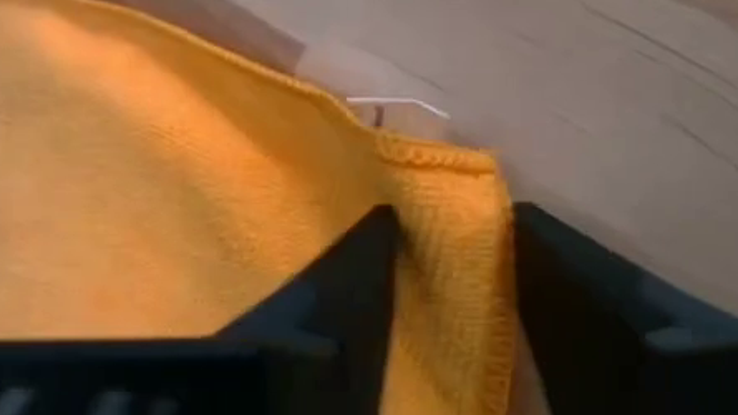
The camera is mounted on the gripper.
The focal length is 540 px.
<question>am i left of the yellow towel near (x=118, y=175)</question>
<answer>No</answer>
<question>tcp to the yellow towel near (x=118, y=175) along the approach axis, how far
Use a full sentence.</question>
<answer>Projected onto the approach axis, the distance from the fingertips to the yellow towel near (x=118, y=175) comes to 3.4 centimetres.</answer>
